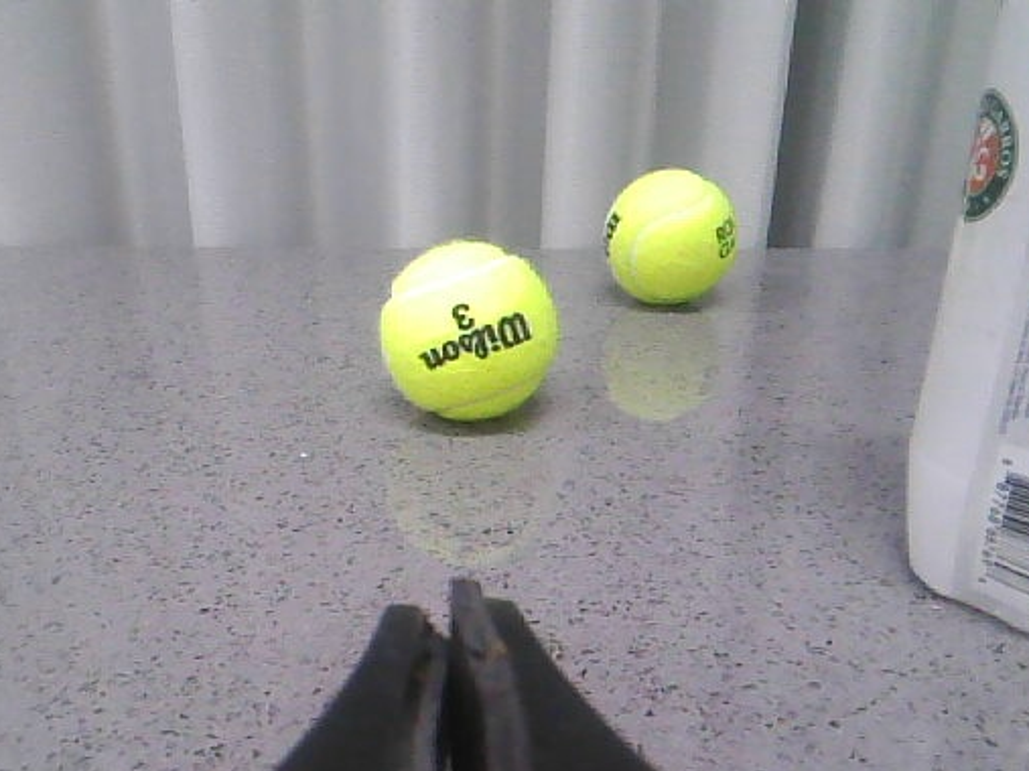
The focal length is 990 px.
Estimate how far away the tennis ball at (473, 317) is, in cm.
36.9
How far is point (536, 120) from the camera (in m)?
0.634
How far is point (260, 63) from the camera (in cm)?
63.0
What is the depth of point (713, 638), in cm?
26.0
